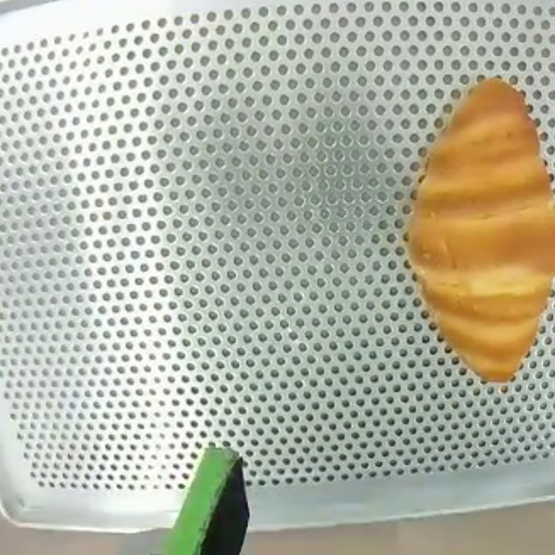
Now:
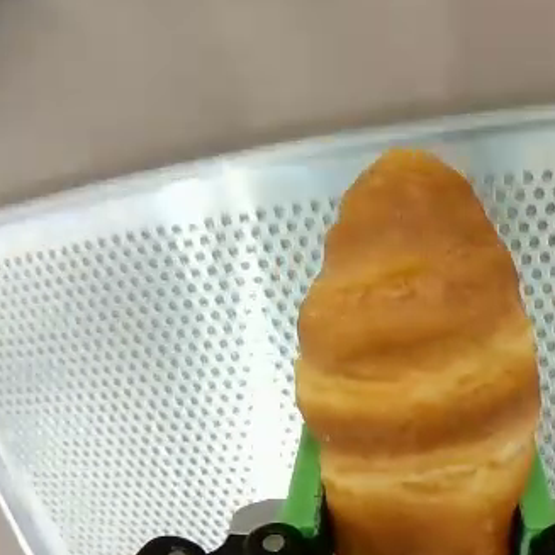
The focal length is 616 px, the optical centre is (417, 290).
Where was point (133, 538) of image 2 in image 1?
[80, 375]
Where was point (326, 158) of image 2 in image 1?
out of view
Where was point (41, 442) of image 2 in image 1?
out of view
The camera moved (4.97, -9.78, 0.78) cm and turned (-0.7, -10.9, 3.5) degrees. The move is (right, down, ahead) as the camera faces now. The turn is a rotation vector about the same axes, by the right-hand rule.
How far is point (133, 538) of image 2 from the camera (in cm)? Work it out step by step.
Same point in image 1: (80, 375)
Lens distortion: too large to triangulate
Depth by eye ≈ 32.5 cm
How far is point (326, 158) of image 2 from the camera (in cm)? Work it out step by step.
Same point in image 1: out of view, so can't triangulate
Depth by eye ≈ 24.8 cm
